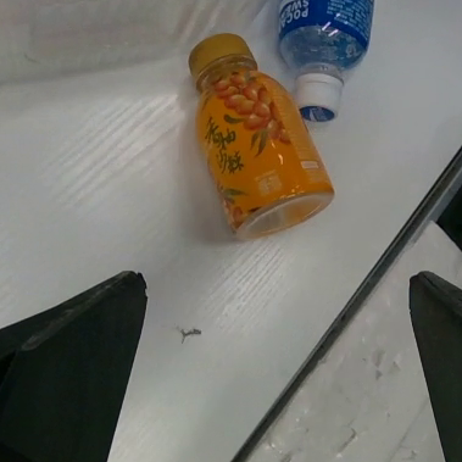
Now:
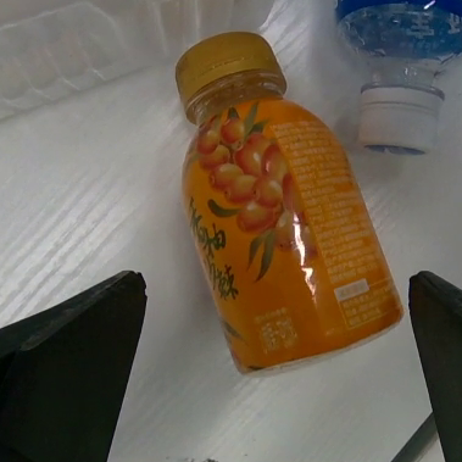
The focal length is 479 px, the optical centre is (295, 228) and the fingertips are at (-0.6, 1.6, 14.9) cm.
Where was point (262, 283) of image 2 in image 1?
[260, 157]
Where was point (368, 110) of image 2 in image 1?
[303, 86]
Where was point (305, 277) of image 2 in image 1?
[285, 153]
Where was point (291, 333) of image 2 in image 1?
[278, 183]
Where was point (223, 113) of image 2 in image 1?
[228, 74]
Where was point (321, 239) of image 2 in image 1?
[291, 136]
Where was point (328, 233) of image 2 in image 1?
[295, 134]
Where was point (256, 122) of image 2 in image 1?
[251, 76]
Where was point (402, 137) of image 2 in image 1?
[324, 102]
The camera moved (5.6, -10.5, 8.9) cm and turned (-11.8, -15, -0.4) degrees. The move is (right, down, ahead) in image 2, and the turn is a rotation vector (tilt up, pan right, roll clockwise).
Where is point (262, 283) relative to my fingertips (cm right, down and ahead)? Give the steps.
In image 1: (260, 157)
Lens distortion: small
With the camera's turn undone = (260, 157) rotated by (11.8, 15, 0.4) degrees = (389, 49)
Parallax in y = 49 - 283 = -234 px
Pixels from centre = 49 - 228 = -179 px
Depth = (focal length × move down - pixels from centre × move ahead) / parallax = (479 × (-10.5) - (-179) × 8.9) / (-234) = (-5029.5 - (-1593.1)) / (-234) = -3436.4 / (-234) = 14.7 cm
Right of the camera = (x - centre x) × depth / focal length = (262 - 295) × 14.7 / 479 = -1.0 cm
Down from the camera = (y - centre y) × depth / focal length = (283 - 228) × 14.7 / 479 = 1.7 cm
From the fingertips = (right, down, depth) - fingertips = (-1.0, 1.7, 14.7) - (-0.6, 1.6, 14.9) = (-0.4, 0.1, -0.2) cm
Between the fingers? yes
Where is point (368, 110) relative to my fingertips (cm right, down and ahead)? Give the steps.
In image 1: (303, 86)
Lens distortion: small
With the camera's turn undone = (303, 86) rotated by (11.8, 15, 0.4) degrees = (441, -39)
Parallax in y = -39 - 110 = -149 px
Pixels from centre = -39 - 228 = -267 px
Depth = (focal length × move down - pixels from centre × move ahead) / parallax = (479 × (-10.5) - (-267) × 8.9) / (-149) = (-5029.5 - (-2376.3)) / (-149) = -2653.2 / (-149) = 17.8 cm
Right of the camera = (x - centre x) × depth / focal length = (368 - 295) × 17.8 / 479 = 2.7 cm
Down from the camera = (y - centre y) × depth / focal length = (110 - 228) × 17.8 / 479 = -4.4 cm
From the fingertips = (right, down, depth) - fingertips = (2.7, -4.4, 17.8) - (-0.6, 1.6, 14.9) = (3.3, -6.0, 2.9) cm
Between the fingers? no
